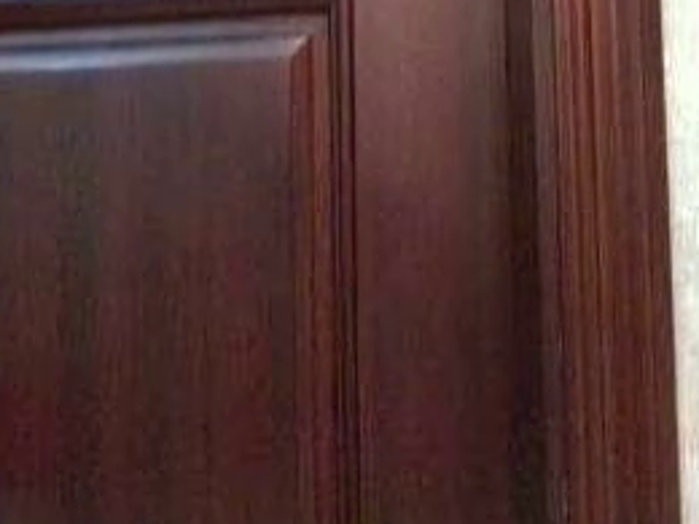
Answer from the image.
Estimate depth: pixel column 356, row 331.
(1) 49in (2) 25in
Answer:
2
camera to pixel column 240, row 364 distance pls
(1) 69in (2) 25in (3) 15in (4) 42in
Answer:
2
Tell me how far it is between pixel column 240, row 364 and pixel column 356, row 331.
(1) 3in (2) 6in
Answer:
1
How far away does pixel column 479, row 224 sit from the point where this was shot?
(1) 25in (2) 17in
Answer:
1
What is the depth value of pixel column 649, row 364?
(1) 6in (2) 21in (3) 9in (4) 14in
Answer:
2
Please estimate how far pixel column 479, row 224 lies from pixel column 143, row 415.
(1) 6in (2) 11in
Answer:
2
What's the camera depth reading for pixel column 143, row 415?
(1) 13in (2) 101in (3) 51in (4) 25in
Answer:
4
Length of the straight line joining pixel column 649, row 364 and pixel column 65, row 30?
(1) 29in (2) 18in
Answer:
2
